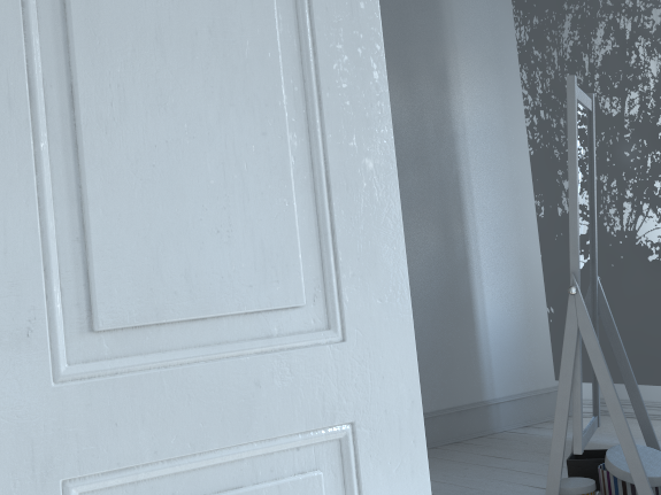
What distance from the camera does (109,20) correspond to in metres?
1.28

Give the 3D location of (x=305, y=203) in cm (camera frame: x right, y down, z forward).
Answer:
(-4, -6, 143)

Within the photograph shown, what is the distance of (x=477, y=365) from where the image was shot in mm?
5629

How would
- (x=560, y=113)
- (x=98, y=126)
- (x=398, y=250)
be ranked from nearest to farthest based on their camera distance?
(x=98, y=126), (x=398, y=250), (x=560, y=113)

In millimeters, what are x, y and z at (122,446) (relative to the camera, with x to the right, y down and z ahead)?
(-253, 242, 1247)

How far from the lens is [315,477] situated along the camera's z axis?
4.58ft

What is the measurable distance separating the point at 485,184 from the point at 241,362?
15.0 feet

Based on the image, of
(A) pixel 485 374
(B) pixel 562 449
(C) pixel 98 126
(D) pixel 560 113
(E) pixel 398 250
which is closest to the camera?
(C) pixel 98 126

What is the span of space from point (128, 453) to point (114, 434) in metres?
0.03

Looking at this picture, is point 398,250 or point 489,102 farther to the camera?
point 489,102

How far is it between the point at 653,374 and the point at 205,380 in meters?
4.05

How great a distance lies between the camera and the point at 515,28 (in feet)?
19.6

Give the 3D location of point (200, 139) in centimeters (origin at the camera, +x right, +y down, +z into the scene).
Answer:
(-17, -14, 133)

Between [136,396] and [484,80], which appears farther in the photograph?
[484,80]

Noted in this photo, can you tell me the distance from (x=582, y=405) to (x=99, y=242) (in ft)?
7.18

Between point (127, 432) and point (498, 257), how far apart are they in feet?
15.3

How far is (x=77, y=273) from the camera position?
124 cm

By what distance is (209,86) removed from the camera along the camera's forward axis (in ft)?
4.42

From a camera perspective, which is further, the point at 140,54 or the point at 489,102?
the point at 489,102

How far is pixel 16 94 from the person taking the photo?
1.20 metres

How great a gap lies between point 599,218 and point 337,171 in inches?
155

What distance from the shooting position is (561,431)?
308 cm

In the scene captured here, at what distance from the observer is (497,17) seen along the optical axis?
5910 millimetres
